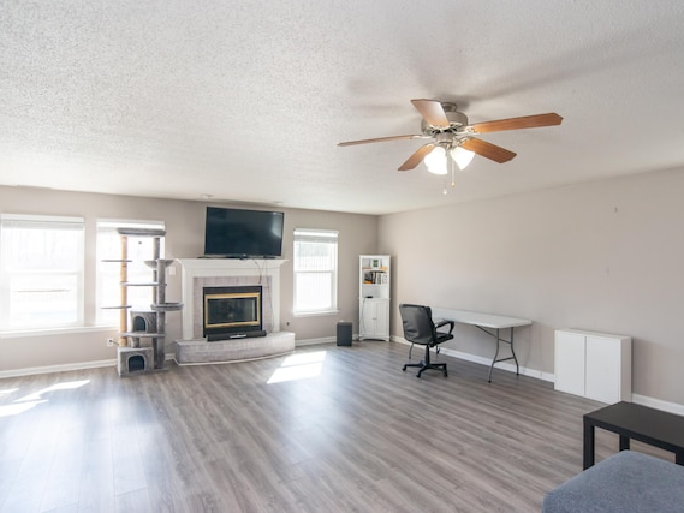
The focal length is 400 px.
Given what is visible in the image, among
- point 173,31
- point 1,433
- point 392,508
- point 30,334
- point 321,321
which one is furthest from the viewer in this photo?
point 321,321

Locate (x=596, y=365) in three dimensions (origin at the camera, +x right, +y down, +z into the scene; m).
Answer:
(2.71, 1.17, 4.37)

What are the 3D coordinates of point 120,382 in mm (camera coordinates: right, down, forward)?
(-2688, 1532, 4805)

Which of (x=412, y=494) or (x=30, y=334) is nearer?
(x=412, y=494)

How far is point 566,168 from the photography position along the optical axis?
4048 millimetres

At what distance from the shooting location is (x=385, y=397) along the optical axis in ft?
14.5

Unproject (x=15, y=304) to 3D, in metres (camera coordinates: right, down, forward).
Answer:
(-4.19, 0.62, 5.03)

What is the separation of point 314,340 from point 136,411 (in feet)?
12.1

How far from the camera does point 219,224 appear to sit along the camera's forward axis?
609cm

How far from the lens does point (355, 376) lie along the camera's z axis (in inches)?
205

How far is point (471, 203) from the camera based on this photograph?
618 centimetres

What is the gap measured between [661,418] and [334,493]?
2.20m

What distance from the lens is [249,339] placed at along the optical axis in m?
6.11

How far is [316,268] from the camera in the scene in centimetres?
738

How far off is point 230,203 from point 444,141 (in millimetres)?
4650

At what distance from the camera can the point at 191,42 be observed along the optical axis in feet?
5.66

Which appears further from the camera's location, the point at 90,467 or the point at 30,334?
the point at 30,334

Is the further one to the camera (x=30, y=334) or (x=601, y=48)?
(x=30, y=334)

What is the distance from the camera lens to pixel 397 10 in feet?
5.03

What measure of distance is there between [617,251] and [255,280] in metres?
4.94

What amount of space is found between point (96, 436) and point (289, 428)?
1.60 meters

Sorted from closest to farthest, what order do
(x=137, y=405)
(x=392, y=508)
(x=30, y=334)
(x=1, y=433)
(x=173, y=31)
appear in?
(x=173, y=31) → (x=392, y=508) → (x=1, y=433) → (x=137, y=405) → (x=30, y=334)

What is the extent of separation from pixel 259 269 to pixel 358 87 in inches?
190
